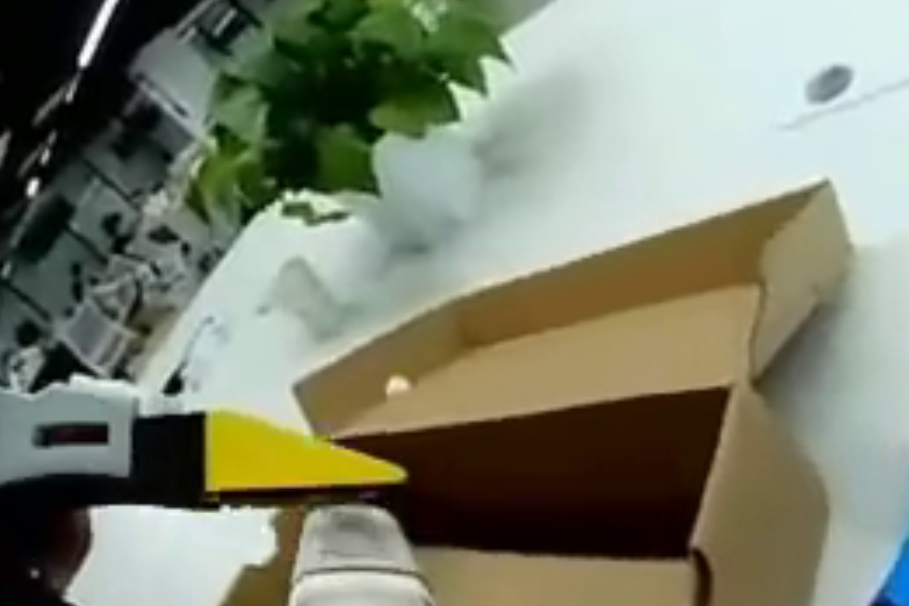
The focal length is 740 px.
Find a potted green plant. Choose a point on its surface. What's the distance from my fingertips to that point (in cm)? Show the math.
Where the fingertips would meet: pixel (426, 585), depth ~ 12.8 cm
Potted green plant: pixel (336, 113), depth ~ 68.7 cm
Ahead = object depth - fingertip depth = 68.7 - 12.8 = 55.9 cm
Right of the fingertips ~ -3.9 cm
Down from the fingertips ~ -21.8 cm
Total distance = sqrt(ahead**2 + right**2 + down**2) = sqrt(55.9**2 + (-3.9)**2 + (-21.8)**2) = 60.1 cm
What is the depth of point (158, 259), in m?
5.752
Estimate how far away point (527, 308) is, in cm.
48.6
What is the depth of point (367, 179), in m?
0.650
